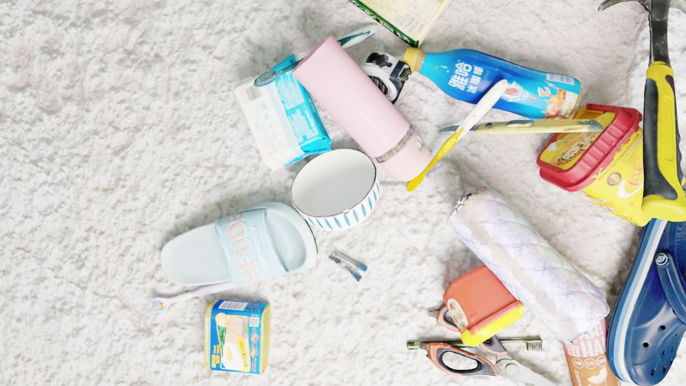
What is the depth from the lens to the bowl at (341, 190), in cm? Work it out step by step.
Edge pixels: (290, 190), (380, 190)
True size across the line of sight ≈ 11.8 cm
Apparent size = 380 - 290 = 90 px
Focal length ≈ 490 px
Depth = focal length * true size / apparent size = 490 * 11.8 / 90 = 64.2 cm
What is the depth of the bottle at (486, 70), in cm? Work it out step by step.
Edge pixels: (402, 57), (577, 105)
True size across the line of sight ≈ 22.9 cm
Apparent size = sqrt((577 - 402)^2 + (105 - 57)^2) = 181 px
Depth = focal length * true size / apparent size = 490 * 22.9 / 181 = 62.0 cm
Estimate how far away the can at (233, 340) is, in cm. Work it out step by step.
Edge pixels: (238, 301), (238, 372)
True size across the line of sight ≈ 10.2 cm
Apparent size = 372 - 301 = 71 px
Depth = focal length * true size / apparent size = 490 * 10.2 / 71 = 70.4 cm
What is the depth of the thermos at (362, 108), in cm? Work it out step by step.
Edge pixels: (310, 52), (420, 173)
True size across the line of sight ≈ 20.4 cm
Apparent size = sqrt((420 - 310)^2 + (173 - 52)^2) = 164 px
Depth = focal length * true size / apparent size = 490 * 20.4 / 164 = 61.0 cm
